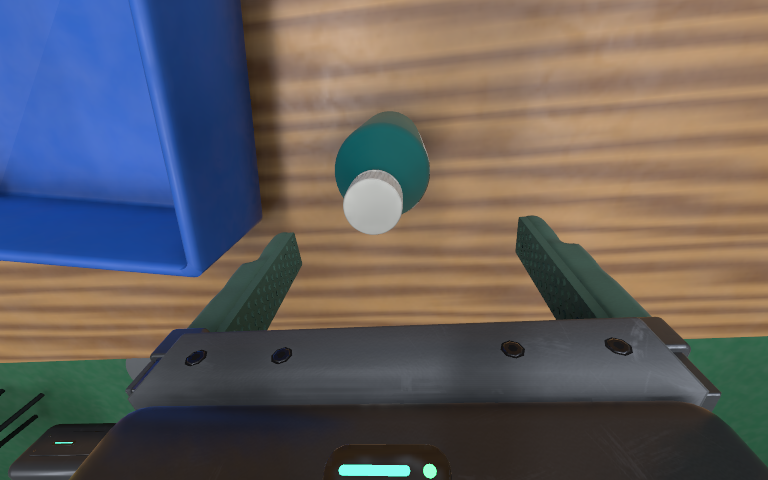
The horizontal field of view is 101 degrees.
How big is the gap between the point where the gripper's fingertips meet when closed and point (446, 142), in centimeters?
22.7

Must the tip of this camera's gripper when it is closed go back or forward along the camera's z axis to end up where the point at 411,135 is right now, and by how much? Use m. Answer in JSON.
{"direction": "forward", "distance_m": 0.048}

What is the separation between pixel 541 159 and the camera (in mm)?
356

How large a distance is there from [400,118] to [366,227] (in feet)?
0.491

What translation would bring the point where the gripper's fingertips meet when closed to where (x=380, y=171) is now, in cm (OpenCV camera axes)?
(-1.2, -3.7, 0.5)

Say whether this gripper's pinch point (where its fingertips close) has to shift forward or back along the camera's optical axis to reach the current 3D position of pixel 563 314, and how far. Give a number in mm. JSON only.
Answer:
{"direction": "back", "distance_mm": 54}

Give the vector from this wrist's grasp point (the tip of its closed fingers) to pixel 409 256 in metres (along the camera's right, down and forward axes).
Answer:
(0.023, 0.021, 0.253)

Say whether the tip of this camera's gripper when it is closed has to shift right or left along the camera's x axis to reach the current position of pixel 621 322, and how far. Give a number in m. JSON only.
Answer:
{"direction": "right", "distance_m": 0.042}

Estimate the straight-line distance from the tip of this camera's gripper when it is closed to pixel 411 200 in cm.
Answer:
5.8

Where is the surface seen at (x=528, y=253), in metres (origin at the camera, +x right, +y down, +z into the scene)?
(0.064, 0.006, 0.142)

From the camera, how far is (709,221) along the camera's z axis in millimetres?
375

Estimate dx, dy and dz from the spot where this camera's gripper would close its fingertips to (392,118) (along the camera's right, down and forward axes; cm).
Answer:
(-0.3, -9.6, 8.8)

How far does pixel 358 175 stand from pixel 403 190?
3.5cm

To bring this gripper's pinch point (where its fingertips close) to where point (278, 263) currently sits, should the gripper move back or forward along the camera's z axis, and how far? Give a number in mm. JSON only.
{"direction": "back", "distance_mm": 20}

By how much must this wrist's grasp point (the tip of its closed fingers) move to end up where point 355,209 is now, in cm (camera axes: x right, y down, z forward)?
(-2.4, -1.6, -0.4)

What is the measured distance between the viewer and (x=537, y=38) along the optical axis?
30.9 centimetres

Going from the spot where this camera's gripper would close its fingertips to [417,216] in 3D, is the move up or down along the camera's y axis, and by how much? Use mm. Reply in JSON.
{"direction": "up", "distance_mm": 30}

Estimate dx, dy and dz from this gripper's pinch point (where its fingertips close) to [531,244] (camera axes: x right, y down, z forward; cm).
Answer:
(5.3, 0.1, -2.8)

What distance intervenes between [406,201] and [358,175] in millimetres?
47

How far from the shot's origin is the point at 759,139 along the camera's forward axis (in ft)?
1.100
